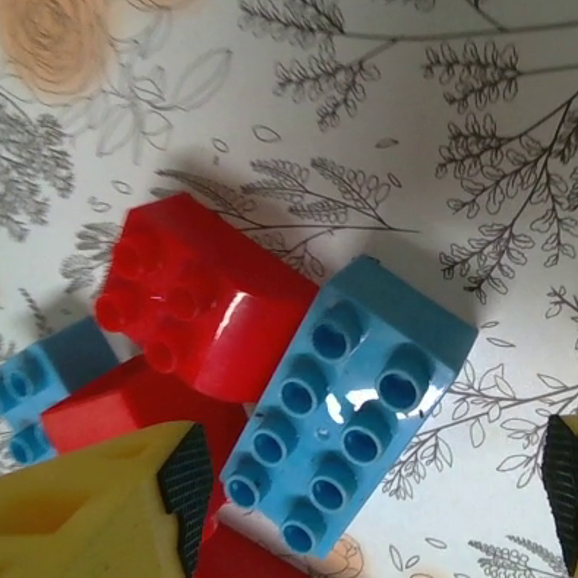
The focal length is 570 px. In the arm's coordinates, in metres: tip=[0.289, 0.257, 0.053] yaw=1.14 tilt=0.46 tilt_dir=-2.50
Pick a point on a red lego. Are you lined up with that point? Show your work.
Red lego: at (211, 306)
Where the gripper would land: (410, 397)
Offset right in the picture ≈ -0.046 m
Offset up in the picture ≈ 0.012 m
Picture right, in the arm's axes = (cos(yaw), sin(yaw)) = (cos(1.14), sin(1.14)) = (0.418, 0.909)
Picture up, in the arm's axes = (-sin(yaw), cos(yaw)) = (-0.909, 0.418)
Move = offset right · picture right + offset up · picture up = -0.046 · (0.418, 0.909) + 0.012 · (-0.909, 0.418) = (-0.030, -0.037) m
Target = tip + move = (0.289, 0.257) + (-0.030, -0.037) = (0.259, 0.220) m
Length of the move = √((-0.030)² + (-0.037)²) = 0.048 m
Lined up (within 0.02 m)? 0.048 ≥ 0.02, so no
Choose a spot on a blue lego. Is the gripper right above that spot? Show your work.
Blue lego: at (376, 351)
Where the gripper would land: (410, 397)
Offset right in the picture ≈ -0.007 m
Offset up in the picture ≈ 0.007 m
Picture right, in the arm's axes = (cos(yaw), sin(yaw)) = (cos(1.14), sin(1.14)) = (0.418, 0.909)
Picture up, in the arm's axes = (-sin(yaw), cos(yaw)) = (-0.909, 0.418)
Move = offset right · picture right + offset up · picture up = -0.007 · (0.418, 0.909) + 0.007 · (-0.909, 0.418) = (-0.009, -0.003) m
Target = tip + move = (0.289, 0.257) + (-0.009, -0.003) = (0.280, 0.254) m
Length of the move = √((-0.009)² + (-0.003)²) = 0.009 m
Lined up (within 0.02 m)? 0.009 < 0.02, so yes
